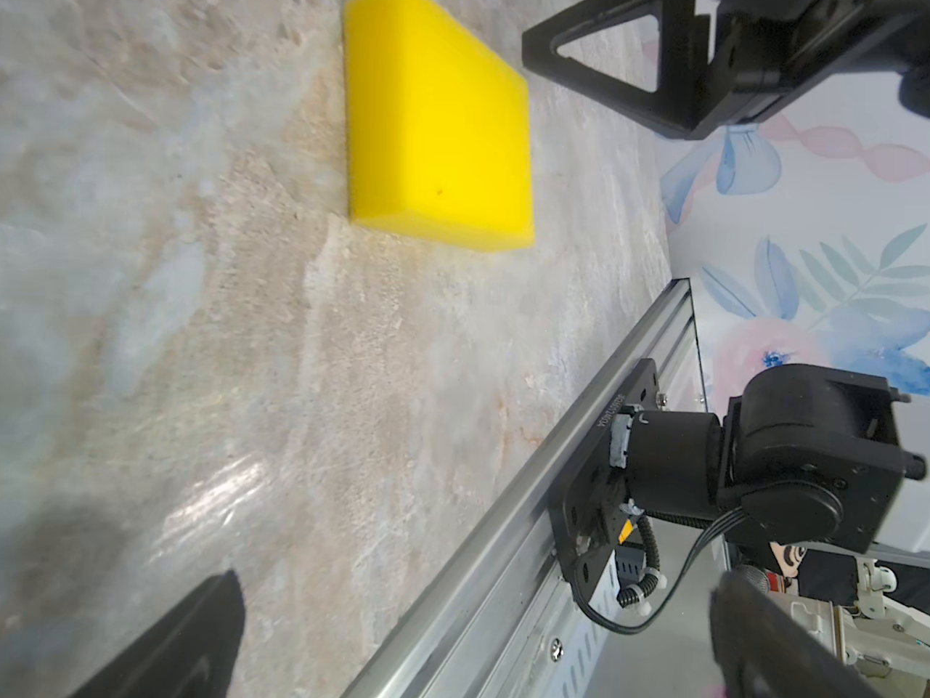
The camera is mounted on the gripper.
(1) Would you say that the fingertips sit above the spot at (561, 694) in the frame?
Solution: yes
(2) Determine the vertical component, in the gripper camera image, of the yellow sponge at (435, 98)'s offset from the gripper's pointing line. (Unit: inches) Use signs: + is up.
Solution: +3.0
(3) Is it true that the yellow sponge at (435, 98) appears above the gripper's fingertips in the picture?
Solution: yes
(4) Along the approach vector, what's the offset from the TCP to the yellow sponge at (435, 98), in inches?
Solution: 4.7
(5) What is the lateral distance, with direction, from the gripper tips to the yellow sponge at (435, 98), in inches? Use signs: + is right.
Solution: -0.4
